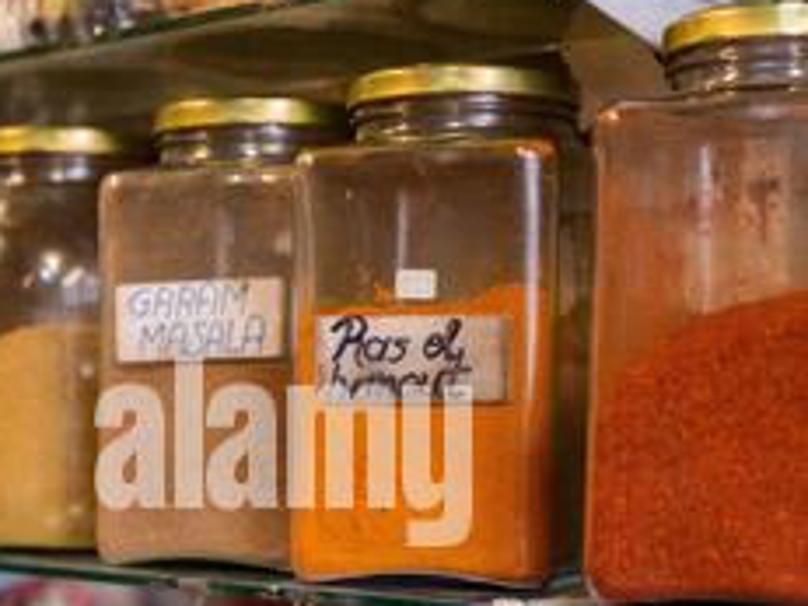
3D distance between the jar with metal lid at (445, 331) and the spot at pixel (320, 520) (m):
0.11
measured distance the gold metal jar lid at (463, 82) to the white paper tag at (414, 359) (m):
0.13
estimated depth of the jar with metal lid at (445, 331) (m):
1.40
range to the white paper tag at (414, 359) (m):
1.41
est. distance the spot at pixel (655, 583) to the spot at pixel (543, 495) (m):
0.10
